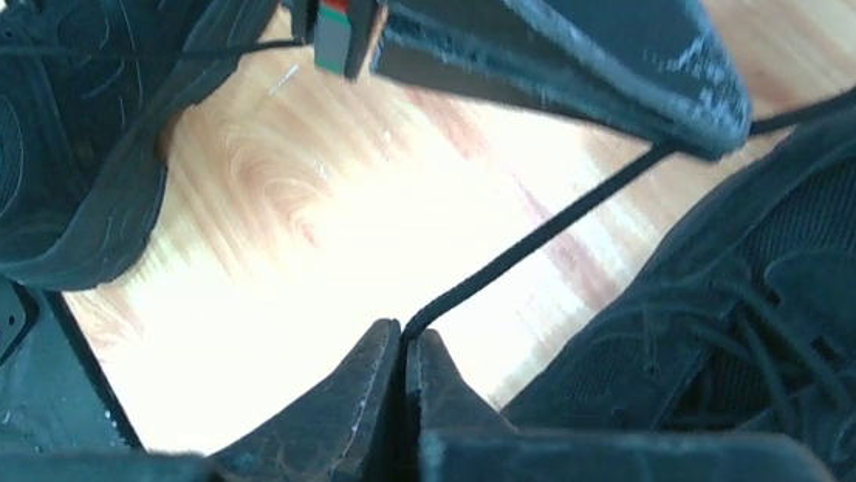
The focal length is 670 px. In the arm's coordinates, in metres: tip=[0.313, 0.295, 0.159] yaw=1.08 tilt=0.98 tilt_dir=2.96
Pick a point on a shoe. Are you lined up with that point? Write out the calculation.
Shoe: at (827, 310)
Going straight down, the gripper lands at: (564, 310)
Gap right in the picture ≈ 0.089 m
Gap up in the picture ≈ 0.003 m
Picture right, in the arm's axes = (cos(yaw), sin(yaw)) = (cos(1.08), sin(1.08)) = (0.471, 0.882)
Picture up, in the arm's axes = (-sin(yaw), cos(yaw)) = (-0.882, 0.471)
Move = gap right * picture right + gap up * picture up = 0.089 * (0.471, 0.882) + 0.003 * (-0.882, 0.471) = (0.039, 0.080) m
Goal = tip + move = (0.313, 0.295) + (0.039, 0.080) = (0.352, 0.375) m
Length of the move = sqrt(0.039^2 + 0.080^2) = 0.089 m
Lined up (within 0.02 m)? 0.089 >= 0.02, so no
